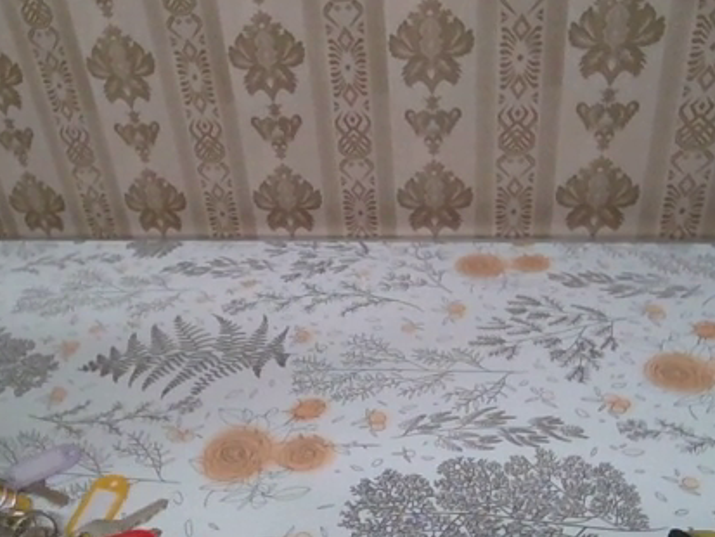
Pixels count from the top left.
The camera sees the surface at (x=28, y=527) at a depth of 36.2 centimetres.
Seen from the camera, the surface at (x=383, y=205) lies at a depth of 64.8 centimetres.
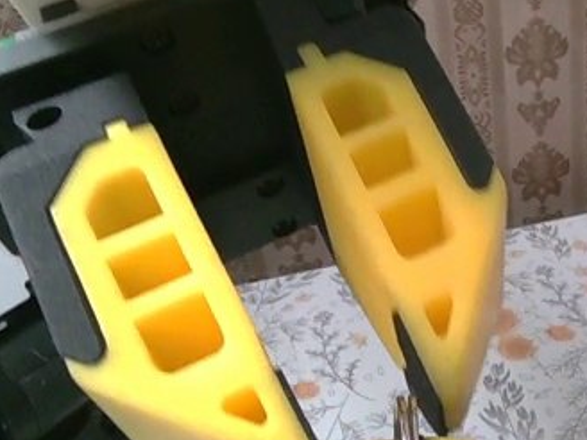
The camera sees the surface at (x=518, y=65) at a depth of 70.3 centimetres.
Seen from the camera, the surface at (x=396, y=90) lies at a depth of 12.3 centimetres.
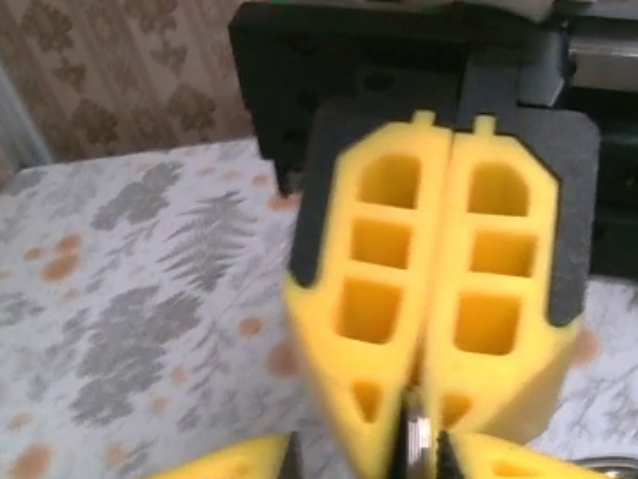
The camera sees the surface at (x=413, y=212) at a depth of 11.9 centimetres.
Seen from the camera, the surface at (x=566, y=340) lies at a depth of 10.8 centimetres.
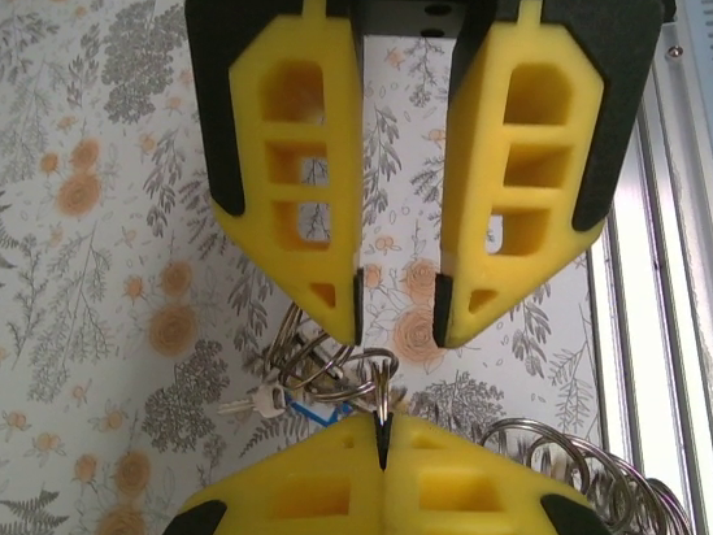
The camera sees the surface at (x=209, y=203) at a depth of 43.1 centimetres.
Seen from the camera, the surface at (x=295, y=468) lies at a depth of 7.3 centimetres.
